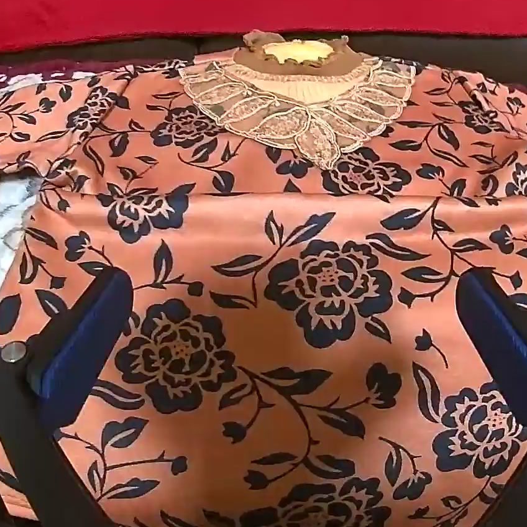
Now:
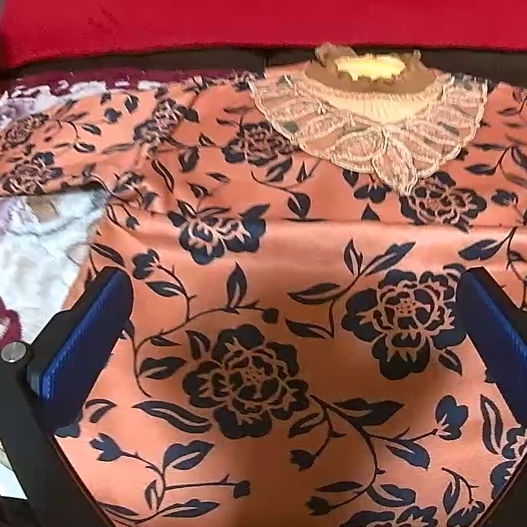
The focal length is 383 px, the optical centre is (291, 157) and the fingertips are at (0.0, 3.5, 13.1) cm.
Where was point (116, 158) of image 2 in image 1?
[49, 145]
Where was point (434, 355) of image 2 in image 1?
[359, 323]
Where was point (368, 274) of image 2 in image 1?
[290, 245]
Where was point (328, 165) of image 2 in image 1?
[252, 143]
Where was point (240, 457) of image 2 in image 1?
[174, 432]
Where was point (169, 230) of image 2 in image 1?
[98, 211]
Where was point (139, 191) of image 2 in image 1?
[71, 176]
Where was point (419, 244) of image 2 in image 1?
[340, 214]
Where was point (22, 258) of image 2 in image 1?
out of view
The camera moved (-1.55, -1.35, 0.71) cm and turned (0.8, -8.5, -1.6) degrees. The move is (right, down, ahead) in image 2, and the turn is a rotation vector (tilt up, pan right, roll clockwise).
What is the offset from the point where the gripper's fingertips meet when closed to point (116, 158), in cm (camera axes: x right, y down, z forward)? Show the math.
Match in image 1: (49, 145)
Lens distortion: too large to triangulate
Depth by eye ≈ 33.1 cm
Right of the camera ≈ -16.3 cm
Down from the camera ≈ 0.1 cm
From the fingertips = (right, down, depth) - fingertips = (-16.3, 0.1, 33.1) - (0.0, 3.5, 13.1) = (-16.3, -3.4, 20.0) cm
Between the fingers? no
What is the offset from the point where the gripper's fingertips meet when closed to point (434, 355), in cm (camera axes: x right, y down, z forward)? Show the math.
Match in image 1: (359, 323)
Lens distortion: too large to triangulate
Depth by eye ≈ 18.8 cm
Right of the camera ≈ 8.2 cm
Down from the camera ≈ 11.4 cm
From the fingertips = (right, down, depth) - fingertips = (8.2, 11.4, 18.8) - (0.0, 3.5, 13.1) = (8.2, 7.9, 5.7) cm
Between the fingers? no
